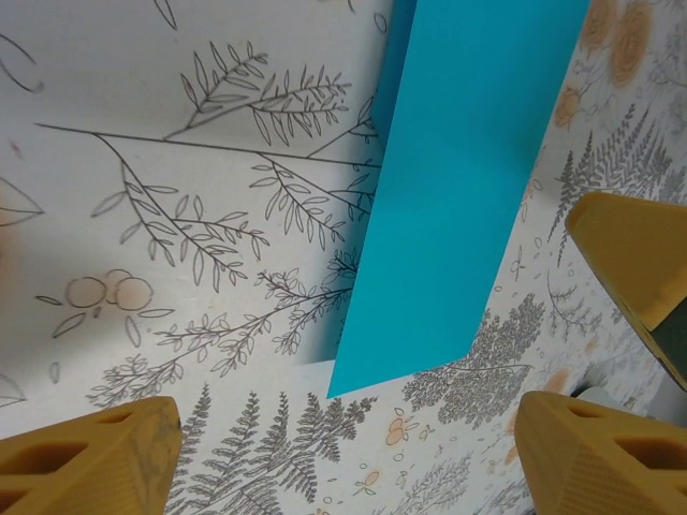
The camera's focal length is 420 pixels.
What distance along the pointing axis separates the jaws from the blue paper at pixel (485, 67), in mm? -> Looks like 92mm.
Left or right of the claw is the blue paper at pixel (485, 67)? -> Right.
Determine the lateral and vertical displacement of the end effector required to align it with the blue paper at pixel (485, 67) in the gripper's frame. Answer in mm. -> It's 48mm right and 69mm up in the gripper's frame.
